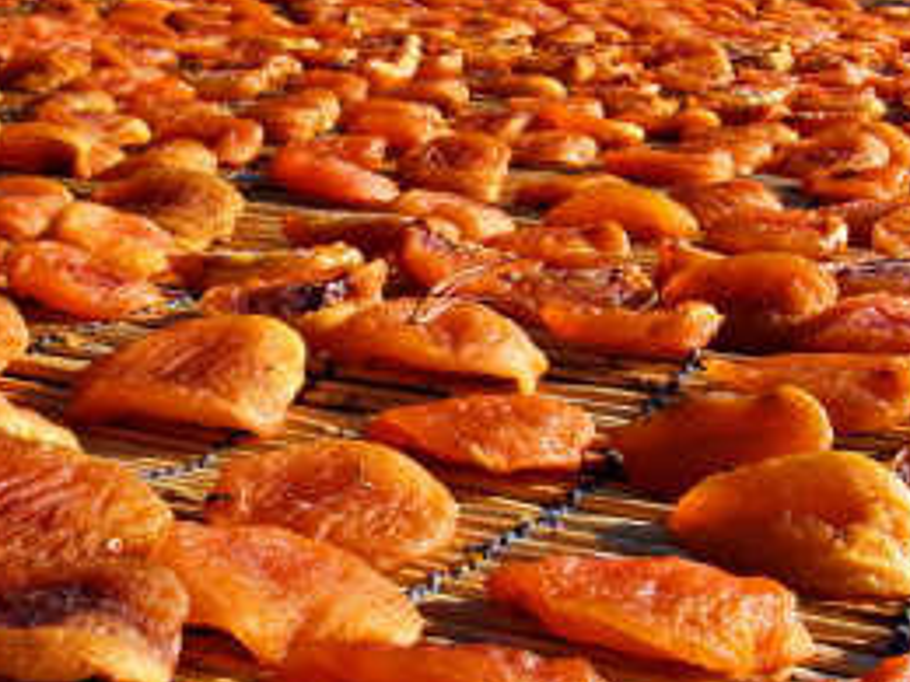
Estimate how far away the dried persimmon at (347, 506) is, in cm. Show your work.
Edges: (228, 464), (456, 532)
Real span ≈ 5.7 cm
Apparent span = √((456 - 228)² + (532 - 464)²) = 238 px
Focal length ≈ 1640 px
Distance = focal length · real span / apparent span = 1640 · 5.7 / 238 = 39.3 cm
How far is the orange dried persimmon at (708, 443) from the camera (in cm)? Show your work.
Edges: (621, 470), (821, 406)
Real span ≈ 5.5 cm
Apparent span = √((821 - 621)² + (470 - 406)²) = 210 px
Distance = focal length · real span / apparent span = 1640 · 5.5 / 210 = 43.0 cm
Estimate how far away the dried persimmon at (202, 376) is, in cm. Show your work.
Edges: (85, 370), (304, 385)
Real span ≈ 6.2 cm
Apparent span = √((304 - 85)² + (385 - 370)²) = 220 px
Distance = focal length · real span / apparent span = 1640 · 6.2 / 220 = 46.2 cm
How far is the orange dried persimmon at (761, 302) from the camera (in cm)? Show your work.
Edges: (661, 297), (839, 290)
Real span ≈ 5.9 cm
Apparent span = √((839 - 661)² + (297 - 290)²) = 178 px
Distance = focal length · real span / apparent span = 1640 · 5.9 / 178 = 54.4 cm
